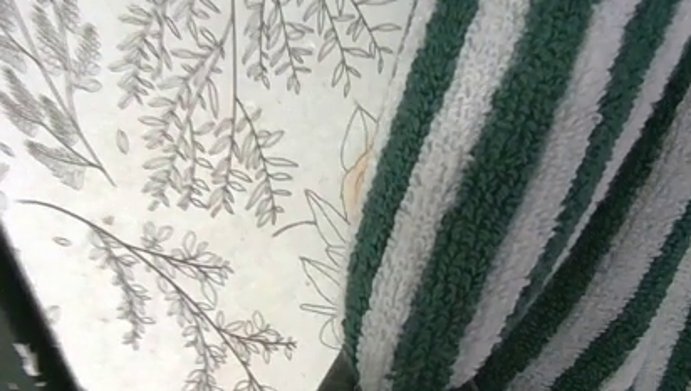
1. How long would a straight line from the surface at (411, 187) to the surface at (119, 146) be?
4.6 inches
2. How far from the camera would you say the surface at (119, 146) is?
8.0 inches
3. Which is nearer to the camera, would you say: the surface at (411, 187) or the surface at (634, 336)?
the surface at (411, 187)
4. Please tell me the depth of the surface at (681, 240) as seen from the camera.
5.4 inches
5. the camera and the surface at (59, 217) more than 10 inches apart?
no
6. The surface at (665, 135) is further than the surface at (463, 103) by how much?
1.0 inches
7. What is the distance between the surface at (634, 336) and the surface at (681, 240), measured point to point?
0.8 inches
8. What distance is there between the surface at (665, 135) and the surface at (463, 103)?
2.0 inches
